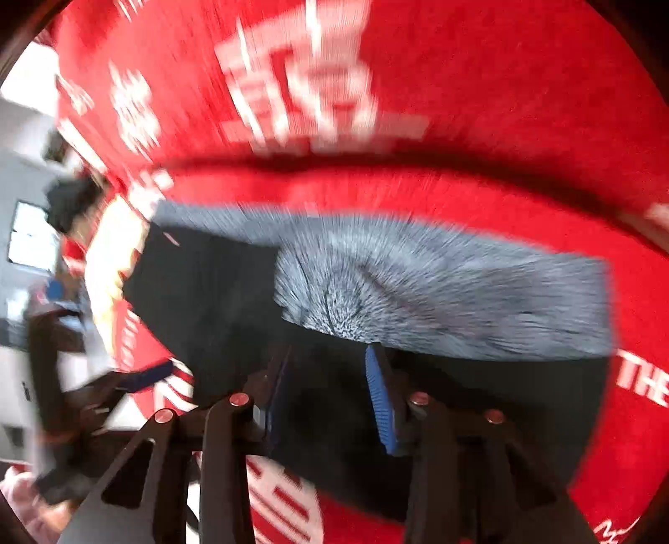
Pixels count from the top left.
Comparing how far the surface at column 361, row 391 and the surface at column 211, row 477 are from the camera, the nearer is the surface at column 211, row 477.
The surface at column 342, row 184 and the surface at column 381, row 222 are 3.1 in apart.
The range from the camera to the surface at column 213, row 282 is 10.9 in.
